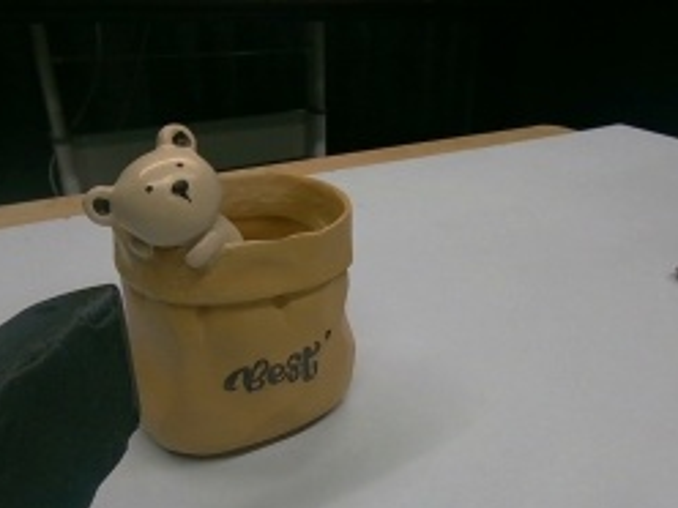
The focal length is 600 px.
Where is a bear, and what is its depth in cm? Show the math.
Location: (165, 184)
Endpoints: (130, 163), (210, 257)
Size in the image = √((210 − 130)² + (257 − 163)²) = 123 px
Actual size ≈ 3.1 cm
Distance from the camera = focal length × actual size ÷ size in the image = 600 × 3.1 ÷ 123 = 15.1 cm
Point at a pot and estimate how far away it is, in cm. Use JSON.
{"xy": [244, 329], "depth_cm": 18.2}
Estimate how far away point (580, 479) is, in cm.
20.7
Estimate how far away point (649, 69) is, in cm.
116.4
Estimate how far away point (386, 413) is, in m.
0.231
